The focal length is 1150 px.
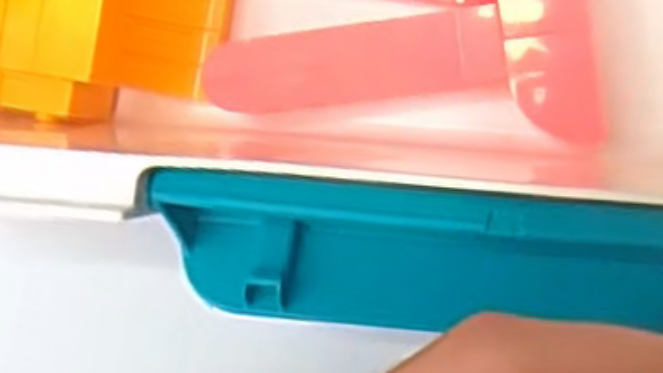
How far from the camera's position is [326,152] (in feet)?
0.89

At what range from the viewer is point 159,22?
0.26 metres

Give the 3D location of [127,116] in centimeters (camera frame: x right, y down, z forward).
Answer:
(-4.8, -1.7, 27.8)

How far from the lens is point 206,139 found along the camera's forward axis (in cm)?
27.4

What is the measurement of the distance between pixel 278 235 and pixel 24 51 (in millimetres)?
75

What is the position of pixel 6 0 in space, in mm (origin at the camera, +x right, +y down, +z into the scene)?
(-69, -40, 252)

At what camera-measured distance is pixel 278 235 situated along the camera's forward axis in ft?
0.72

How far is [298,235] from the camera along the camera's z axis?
0.724 feet

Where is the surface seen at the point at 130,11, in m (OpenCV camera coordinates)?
(-0.044, -0.038, 0.255)

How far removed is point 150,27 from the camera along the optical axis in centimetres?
25.8

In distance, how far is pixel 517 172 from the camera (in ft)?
0.86

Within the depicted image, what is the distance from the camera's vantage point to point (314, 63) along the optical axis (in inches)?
9.92

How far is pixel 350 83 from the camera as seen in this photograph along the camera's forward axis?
254 millimetres
